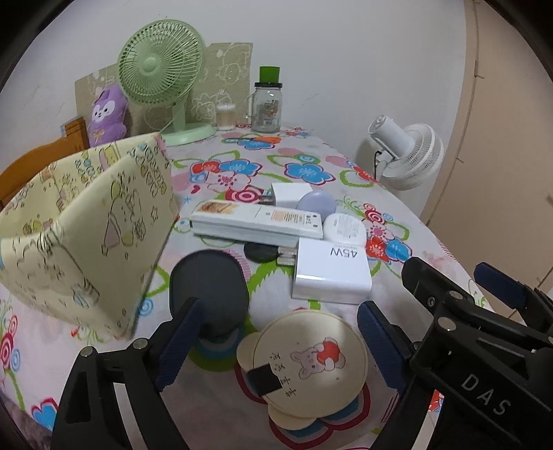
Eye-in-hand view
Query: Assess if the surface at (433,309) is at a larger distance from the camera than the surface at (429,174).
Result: No
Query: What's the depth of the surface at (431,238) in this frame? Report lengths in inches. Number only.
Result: 8.9
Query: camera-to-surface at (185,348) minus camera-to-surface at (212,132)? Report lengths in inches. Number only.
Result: -15.9
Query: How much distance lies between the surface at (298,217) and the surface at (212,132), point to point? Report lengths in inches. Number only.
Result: 17.1
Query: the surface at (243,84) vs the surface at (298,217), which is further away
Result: surface at (243,84)
